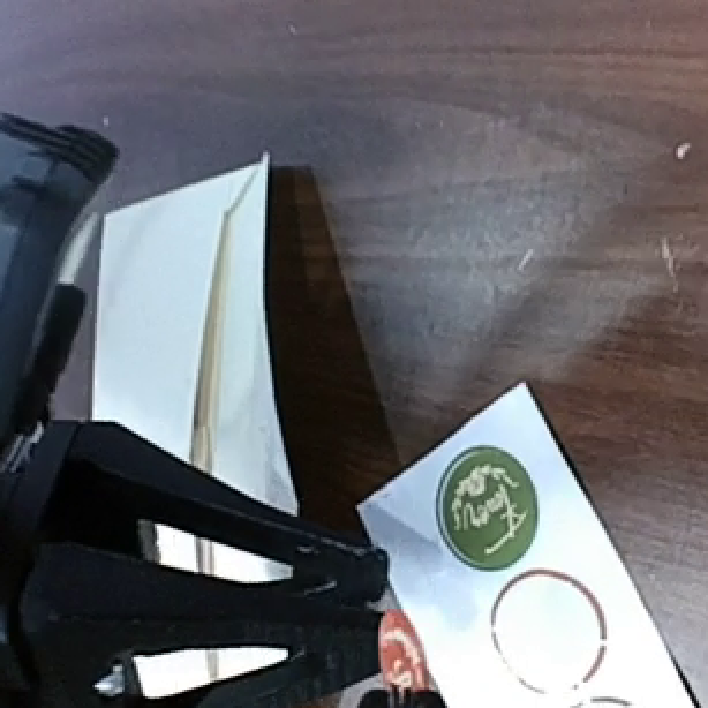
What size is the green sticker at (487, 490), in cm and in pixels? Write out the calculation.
True size ≈ 3.2 cm
Endpoints: (487, 448), (487, 568)
Size in pixels = 568 − 448 = 120 px
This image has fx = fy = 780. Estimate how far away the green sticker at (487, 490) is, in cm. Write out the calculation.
Distance = focal length × true size ÷ size in pixels = 780 × 3.2 ÷ 120 = 20.8 cm
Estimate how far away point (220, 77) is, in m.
0.297
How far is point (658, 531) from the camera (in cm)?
16.6
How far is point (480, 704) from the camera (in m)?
0.190
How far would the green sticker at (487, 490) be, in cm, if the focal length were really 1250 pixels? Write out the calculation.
Distance = focal length × true size ÷ size in pixels = 1250 × 3.2 ÷ 120 = 33.3 cm
